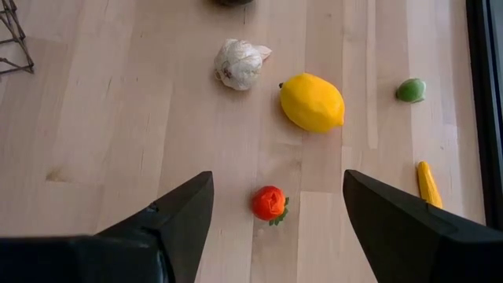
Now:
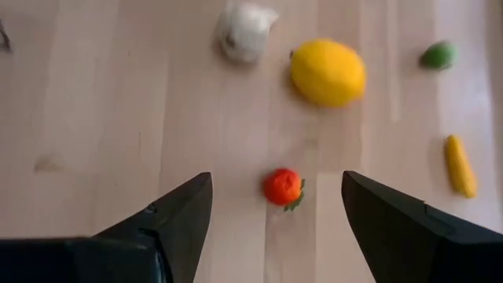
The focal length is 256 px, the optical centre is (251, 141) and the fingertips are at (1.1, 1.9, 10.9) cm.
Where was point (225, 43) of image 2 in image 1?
[222, 74]
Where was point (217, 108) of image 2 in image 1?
[213, 131]
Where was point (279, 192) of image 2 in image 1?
[265, 207]
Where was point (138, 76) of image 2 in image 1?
[144, 99]
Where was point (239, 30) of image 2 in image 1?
[235, 62]
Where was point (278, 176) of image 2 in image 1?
[265, 193]
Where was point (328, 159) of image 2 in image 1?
[310, 180]
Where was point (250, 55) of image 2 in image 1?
[244, 85]
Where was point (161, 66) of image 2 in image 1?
[164, 91]
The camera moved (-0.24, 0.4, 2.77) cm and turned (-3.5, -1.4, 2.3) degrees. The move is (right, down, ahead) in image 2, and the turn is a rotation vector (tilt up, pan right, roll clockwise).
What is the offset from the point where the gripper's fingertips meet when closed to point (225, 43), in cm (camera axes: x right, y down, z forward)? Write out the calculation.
In image 1: (222, 74)
Lens distortion: small
Corrected for the turn = (222, 74) rotated by (3.5, 1.4, -2.3) degrees = (225, 58)
Disparity in y = 58 - 43 = 15 px
Pixels from centre = 58 - 141 = -83 px
Depth = (focal length * move down - pixels from centre * move ahead) / disparity = (256 * 0.4 - (-83) * 2.77) / 15 = (102.4 - (-229.91)) / 15 = 332.31 / 15 = 22.2 cm
Right of the camera = (x - centre x) * depth / focal length = (225 - 251) * 22.2 / 256 = -2.3 cm
Down from the camera = (y - centre y) * depth / focal length = (43 - 141) * 22.2 / 256 = -8.5 cm
Offset = (right, down, depth) - fingertips = (-2.3, -8.5, 22.2) - (1.1, 1.9, 10.9) = (-3.4, -10.4, 11.3) cm
Between the fingers? no
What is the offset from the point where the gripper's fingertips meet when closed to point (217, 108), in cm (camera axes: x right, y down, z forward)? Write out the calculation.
In image 1: (213, 131)
Lens distortion: small
Corrected for the turn = (213, 131) rotated by (3.5, 1.4, -2.3) degrees = (219, 117)
Disparity in y = 117 - 108 = 9 px, too small to triangulate
Estimated depth ≈ 23.1 cm
Right of the camera = (x - centre x) * depth / focal length = (217 - 251) * 23.1 / 256 = -3.1 cm
Down from the camera = (y - centre y) * depth / focal length = (108 - 141) * 23.1 / 256 = -3.0 cm
Offset = (right, down, depth) - fingertips = (-3.1, -3.0, 23.1) - (1.1, 1.9, 10.9) = (-4.2, -4.9, 12.2) cm
Between the fingers? no
